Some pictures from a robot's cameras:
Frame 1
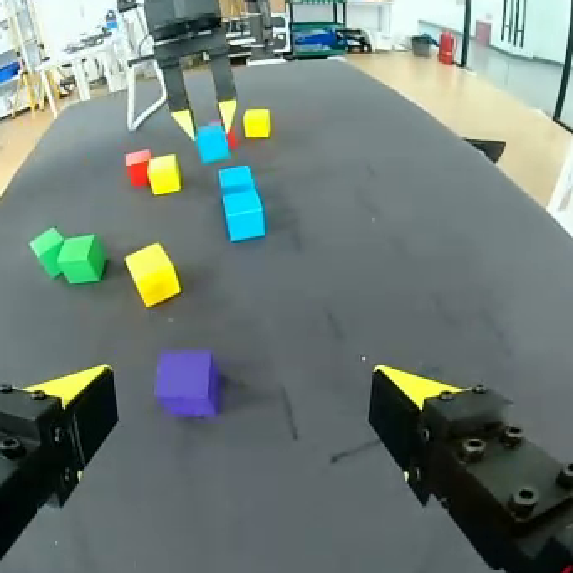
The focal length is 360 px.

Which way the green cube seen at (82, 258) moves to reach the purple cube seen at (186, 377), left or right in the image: right.
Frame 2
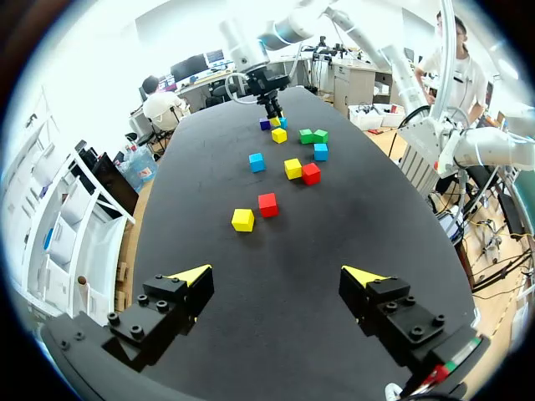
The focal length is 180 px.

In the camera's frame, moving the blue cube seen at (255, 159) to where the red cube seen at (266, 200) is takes 0.03 m right, 0.10 m down and 0.08 m back.
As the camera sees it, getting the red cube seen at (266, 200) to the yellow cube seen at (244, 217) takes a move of 0.04 m left, 0.03 m down and 0.02 m back.
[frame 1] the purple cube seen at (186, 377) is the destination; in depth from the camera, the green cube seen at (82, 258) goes closer
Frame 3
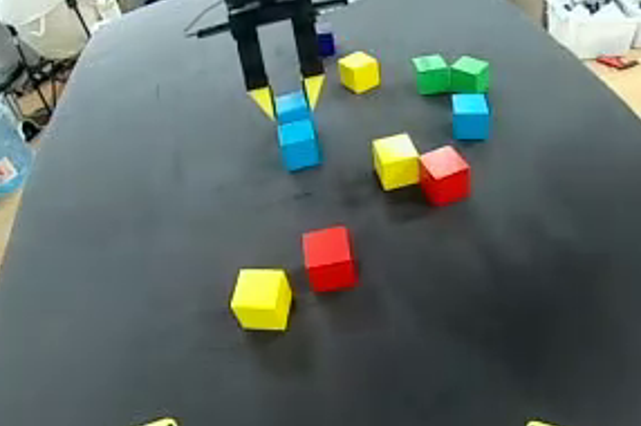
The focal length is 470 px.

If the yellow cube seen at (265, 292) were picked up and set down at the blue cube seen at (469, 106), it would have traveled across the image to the right.
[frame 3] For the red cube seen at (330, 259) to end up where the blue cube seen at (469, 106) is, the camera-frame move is 0.12 m right, 0.13 m up and 0.08 m forward.
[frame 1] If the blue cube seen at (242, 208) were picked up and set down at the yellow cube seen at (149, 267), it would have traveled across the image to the left.
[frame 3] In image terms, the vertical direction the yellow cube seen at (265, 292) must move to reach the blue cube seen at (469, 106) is up.
